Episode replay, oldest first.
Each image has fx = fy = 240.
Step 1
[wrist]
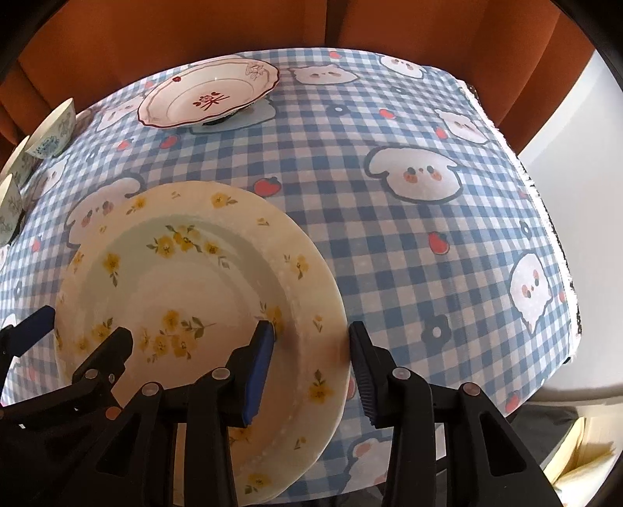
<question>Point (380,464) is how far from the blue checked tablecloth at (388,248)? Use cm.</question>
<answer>16.4cm.</answer>
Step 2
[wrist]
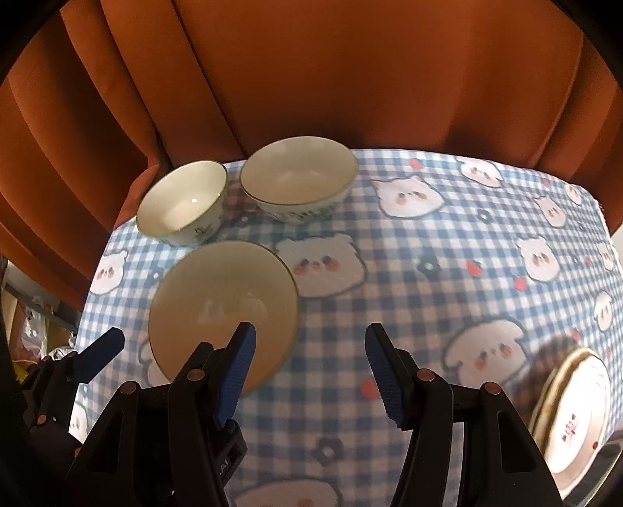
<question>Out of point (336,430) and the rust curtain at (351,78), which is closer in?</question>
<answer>Point (336,430).</answer>
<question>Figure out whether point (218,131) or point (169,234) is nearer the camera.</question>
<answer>Point (169,234).</answer>
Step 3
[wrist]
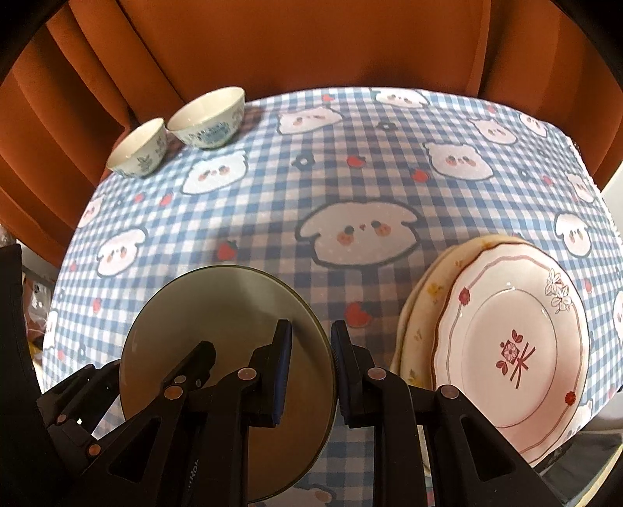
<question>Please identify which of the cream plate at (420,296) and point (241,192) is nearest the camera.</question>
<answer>The cream plate at (420,296).</answer>
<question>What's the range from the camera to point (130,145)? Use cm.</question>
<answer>30.4cm.</answer>
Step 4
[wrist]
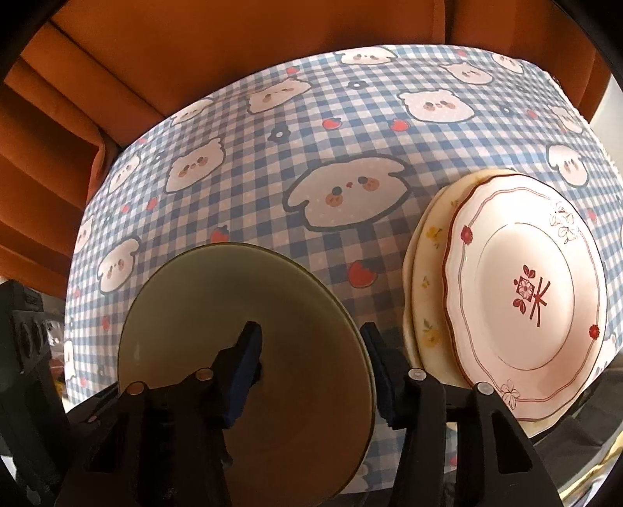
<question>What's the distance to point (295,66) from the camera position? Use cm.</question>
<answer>30.6cm.</answer>
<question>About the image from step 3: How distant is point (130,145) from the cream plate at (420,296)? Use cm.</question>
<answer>49.4cm.</answer>
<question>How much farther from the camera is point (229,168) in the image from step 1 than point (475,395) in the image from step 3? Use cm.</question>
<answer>7.2cm.</answer>
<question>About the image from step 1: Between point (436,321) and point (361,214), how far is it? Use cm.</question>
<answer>10.3cm.</answer>
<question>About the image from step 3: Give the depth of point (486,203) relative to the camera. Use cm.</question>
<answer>21.6cm.</answer>
